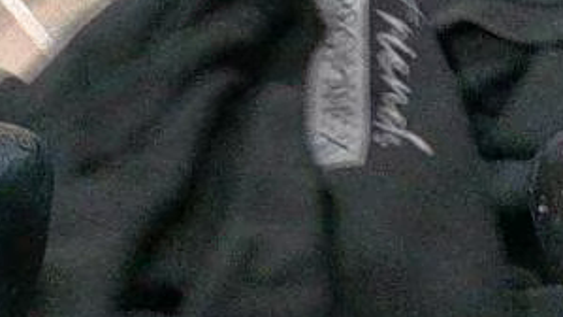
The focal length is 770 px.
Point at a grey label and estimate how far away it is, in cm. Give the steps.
Pixel: (364, 66)
Edges: (307, 72), (369, 72)
Span in pixels = 369 - 307 = 62 px
True span: about 1.8 cm
Distance from the camera = focal length * true span / span in pixels = 770 * 1.8 / 62 = 22.4 cm
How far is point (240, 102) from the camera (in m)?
0.230
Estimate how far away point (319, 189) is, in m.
0.197
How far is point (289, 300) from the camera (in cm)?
17.6
